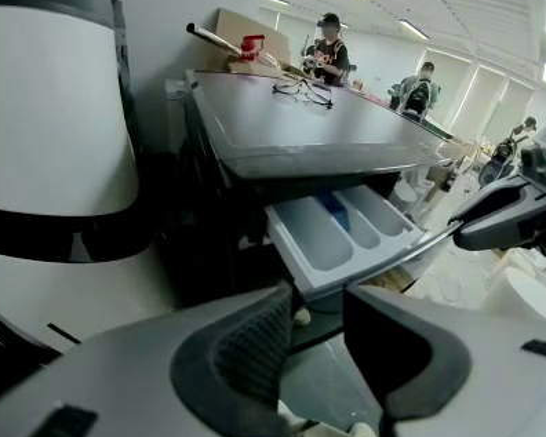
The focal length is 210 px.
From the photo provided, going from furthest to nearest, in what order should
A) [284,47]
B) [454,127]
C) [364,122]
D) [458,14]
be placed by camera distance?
[454,127]
[458,14]
[284,47]
[364,122]

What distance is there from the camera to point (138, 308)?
39.3 cm

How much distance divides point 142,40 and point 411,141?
1.511m

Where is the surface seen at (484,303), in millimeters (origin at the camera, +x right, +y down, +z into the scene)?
(1673, 801, 1144)

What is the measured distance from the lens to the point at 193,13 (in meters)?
0.903

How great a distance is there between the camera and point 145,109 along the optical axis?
1.201 meters

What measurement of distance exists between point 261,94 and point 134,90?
4.105 ft

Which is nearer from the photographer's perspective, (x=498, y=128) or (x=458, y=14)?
(x=458, y=14)

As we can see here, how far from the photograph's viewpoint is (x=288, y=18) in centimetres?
446.0

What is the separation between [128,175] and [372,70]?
6.900m

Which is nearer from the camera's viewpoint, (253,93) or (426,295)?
(253,93)

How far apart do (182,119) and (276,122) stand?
887 millimetres

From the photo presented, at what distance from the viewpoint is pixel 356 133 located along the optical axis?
0.290m

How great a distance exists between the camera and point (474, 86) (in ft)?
10.207

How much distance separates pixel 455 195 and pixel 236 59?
349.2 cm

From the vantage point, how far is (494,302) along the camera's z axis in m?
1.031

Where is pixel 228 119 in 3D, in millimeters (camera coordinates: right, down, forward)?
(-61, -124, 248)

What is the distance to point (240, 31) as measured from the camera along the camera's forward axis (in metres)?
1.035

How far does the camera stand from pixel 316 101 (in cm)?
40.9

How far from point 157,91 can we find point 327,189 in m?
1.499

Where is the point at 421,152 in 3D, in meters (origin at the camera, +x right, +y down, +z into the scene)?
(0.248, -0.107, 0.281)

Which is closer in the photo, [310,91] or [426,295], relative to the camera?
[310,91]

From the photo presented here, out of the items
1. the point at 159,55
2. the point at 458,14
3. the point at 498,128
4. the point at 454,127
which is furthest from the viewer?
the point at 454,127
